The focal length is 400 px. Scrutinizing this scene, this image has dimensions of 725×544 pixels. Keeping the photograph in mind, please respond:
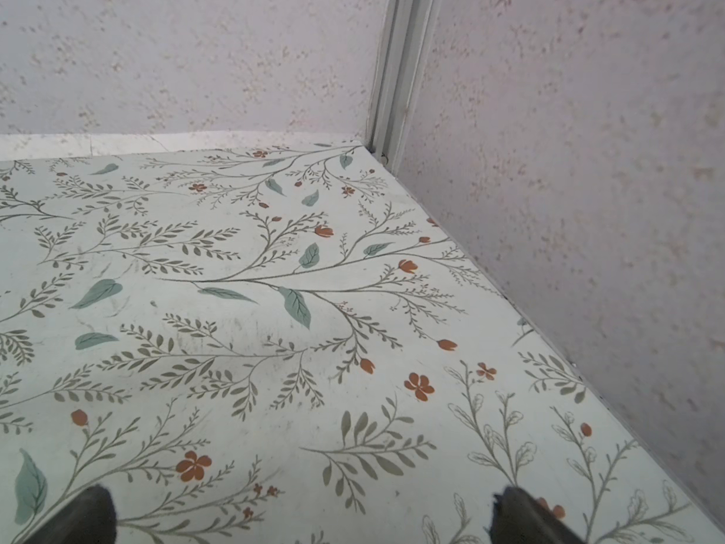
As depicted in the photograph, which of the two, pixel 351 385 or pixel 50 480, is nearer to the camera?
pixel 50 480

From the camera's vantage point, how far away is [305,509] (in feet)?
0.56

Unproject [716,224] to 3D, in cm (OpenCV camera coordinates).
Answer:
(19.2, -2.4, 25.0)

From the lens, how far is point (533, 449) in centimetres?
21.7

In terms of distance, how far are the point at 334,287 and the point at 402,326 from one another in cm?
5.5

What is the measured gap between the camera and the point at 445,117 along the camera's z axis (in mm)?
438

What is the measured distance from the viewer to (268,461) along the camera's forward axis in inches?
7.16

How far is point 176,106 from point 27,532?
1.286 ft

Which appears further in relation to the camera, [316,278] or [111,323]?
[316,278]

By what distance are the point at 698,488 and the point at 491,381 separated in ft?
0.48

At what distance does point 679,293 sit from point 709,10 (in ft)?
0.48

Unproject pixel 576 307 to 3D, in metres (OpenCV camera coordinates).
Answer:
(0.160, 0.027, 0.329)

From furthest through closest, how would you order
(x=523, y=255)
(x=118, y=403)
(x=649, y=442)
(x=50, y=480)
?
(x=523, y=255)
(x=649, y=442)
(x=118, y=403)
(x=50, y=480)

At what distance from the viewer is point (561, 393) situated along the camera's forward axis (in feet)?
0.82

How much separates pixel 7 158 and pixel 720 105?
556 millimetres

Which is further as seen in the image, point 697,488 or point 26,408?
point 697,488

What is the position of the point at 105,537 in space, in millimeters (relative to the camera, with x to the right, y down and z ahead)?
(-60, 58, 82)

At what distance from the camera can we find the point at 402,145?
1.660ft

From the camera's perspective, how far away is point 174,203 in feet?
1.06

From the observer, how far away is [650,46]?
0.885ft

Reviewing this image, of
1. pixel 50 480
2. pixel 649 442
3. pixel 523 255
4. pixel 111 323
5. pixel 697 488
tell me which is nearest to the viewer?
pixel 50 480

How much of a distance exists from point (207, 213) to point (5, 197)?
16.7cm

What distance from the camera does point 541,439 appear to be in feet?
0.73
